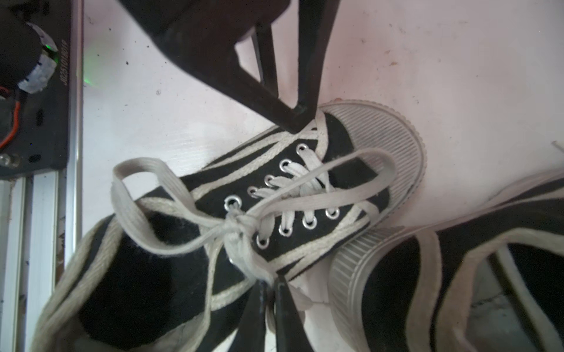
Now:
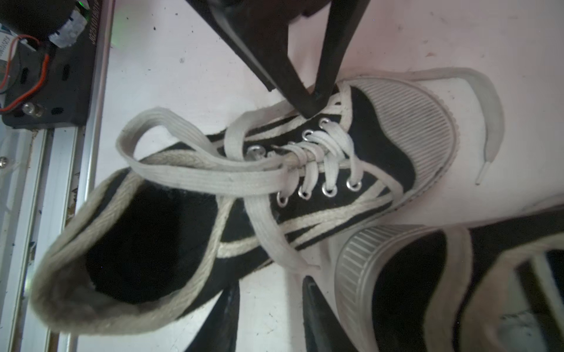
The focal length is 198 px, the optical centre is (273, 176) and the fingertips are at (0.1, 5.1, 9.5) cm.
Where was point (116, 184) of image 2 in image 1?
[101, 234]
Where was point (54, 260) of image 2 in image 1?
[51, 323]
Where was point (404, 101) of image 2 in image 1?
[374, 125]
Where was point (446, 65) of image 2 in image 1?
[408, 72]
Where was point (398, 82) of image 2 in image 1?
[368, 106]
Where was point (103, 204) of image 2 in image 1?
[91, 256]
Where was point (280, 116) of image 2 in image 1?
[258, 145]
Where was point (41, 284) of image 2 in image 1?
[43, 350]
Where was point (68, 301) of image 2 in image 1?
out of view
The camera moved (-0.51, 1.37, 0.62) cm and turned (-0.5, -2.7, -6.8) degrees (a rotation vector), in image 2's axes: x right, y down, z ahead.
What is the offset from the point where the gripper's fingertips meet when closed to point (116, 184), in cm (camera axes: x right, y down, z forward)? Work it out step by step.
In image 1: (101, 234)
Lens distortion: small, but non-square pixels can throw off triangulation
Estimated depth ≈ 9.7 cm
Right of the camera = (x - centre x) · depth / focal length = (116 - 273) · 9.7 / 198 = -7.7 cm
Down from the camera = (y - centre y) · depth / focal length = (184 - 176) · 9.7 / 198 = 0.4 cm
Offset = (right, down, depth) - fingertips = (-7.7, 0.4, 9.7) - (0.1, 5.1, 9.5) = (-7.8, -4.7, 0.2) cm
If I closed now, would that point be between the fingertips? no
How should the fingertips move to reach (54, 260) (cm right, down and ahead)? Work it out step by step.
In image 1: (51, 323)
Lens distortion: small, but non-square pixels can throw off triangulation
Estimated depth ≈ 8.2 cm
Right of the camera ≈ -9.1 cm
Down from the camera ≈ 3.3 cm
Offset = (right, down, depth) - fingertips = (-9.1, 3.3, 8.2) - (0.1, 5.1, 9.5) = (-9.2, -1.8, -1.3) cm
If I closed now, would that point be between the fingertips? no
